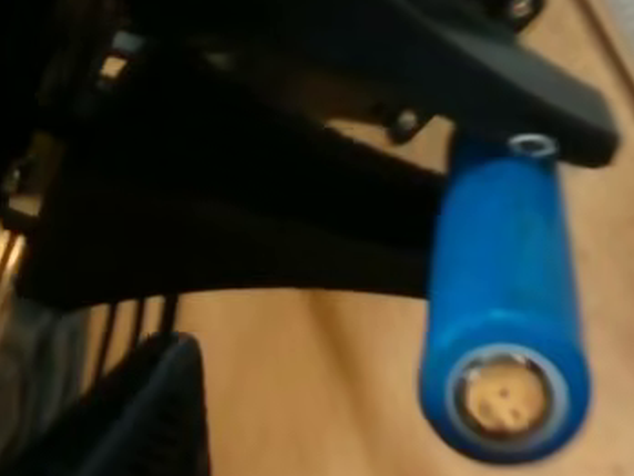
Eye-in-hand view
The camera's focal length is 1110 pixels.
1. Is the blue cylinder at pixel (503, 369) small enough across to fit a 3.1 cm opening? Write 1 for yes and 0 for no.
1
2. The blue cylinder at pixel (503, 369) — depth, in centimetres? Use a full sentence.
The distance between the camera and the blue cylinder at pixel (503, 369) comes out to 11.5 cm.
